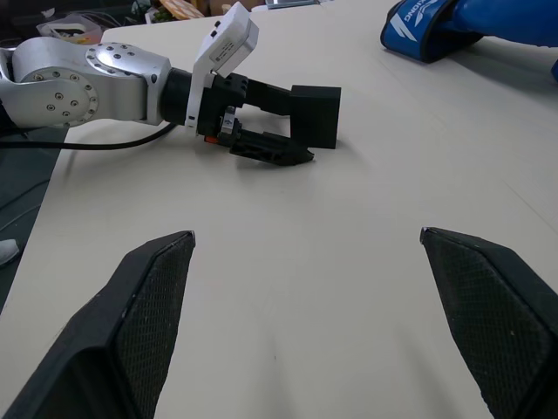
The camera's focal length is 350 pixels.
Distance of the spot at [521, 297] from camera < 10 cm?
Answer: yes
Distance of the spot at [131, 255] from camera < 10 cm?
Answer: yes
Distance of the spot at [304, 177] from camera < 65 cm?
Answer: yes
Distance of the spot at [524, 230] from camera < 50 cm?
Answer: yes
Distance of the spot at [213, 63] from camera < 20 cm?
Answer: no
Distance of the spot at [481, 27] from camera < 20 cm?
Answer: no
